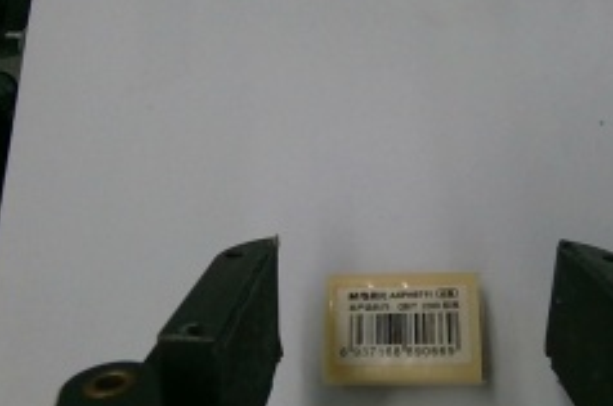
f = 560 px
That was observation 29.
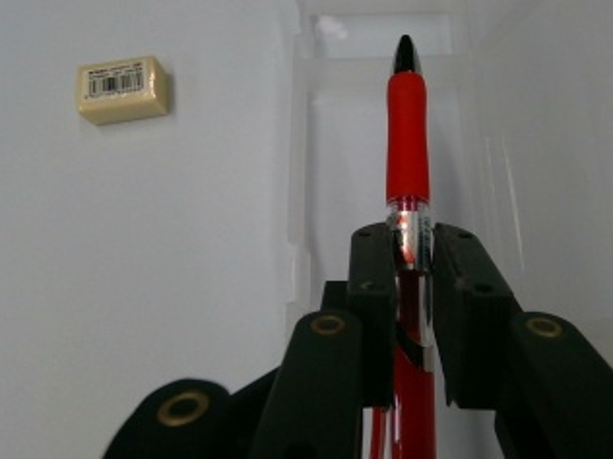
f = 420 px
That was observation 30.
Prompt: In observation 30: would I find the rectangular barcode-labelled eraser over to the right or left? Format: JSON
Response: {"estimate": "left"}

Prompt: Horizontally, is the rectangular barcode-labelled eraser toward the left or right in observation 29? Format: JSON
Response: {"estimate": "right"}

